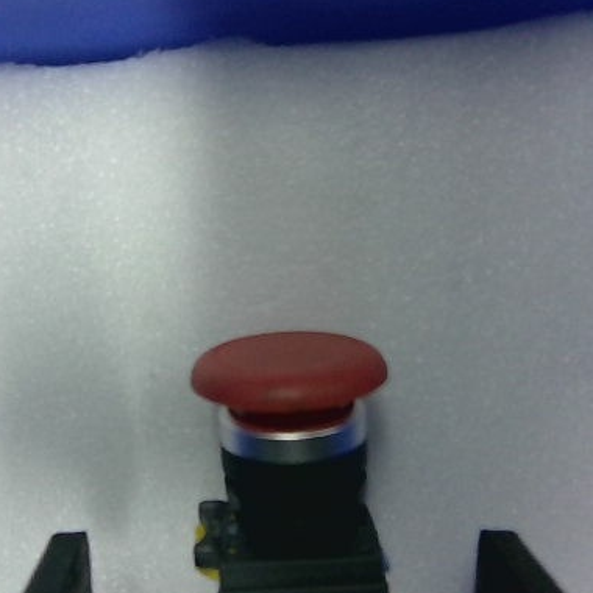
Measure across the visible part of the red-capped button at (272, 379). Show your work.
Actual span ≈ 3.6 cm
Opposite edges: (192, 379), (384, 379)
Apparent span = 384 − 192 = 192 px
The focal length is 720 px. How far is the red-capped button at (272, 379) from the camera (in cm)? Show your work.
Depth = focal length × actual span / apparent span = 720 × 3.6 / 192 = 13.5 cm
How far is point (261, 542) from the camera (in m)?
0.141
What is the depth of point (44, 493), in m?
0.168
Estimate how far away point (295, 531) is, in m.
0.139
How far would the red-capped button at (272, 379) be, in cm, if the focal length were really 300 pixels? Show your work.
Depth = focal length × actual span / apparent span = 300 × 3.6 / 192 = 5.6 cm
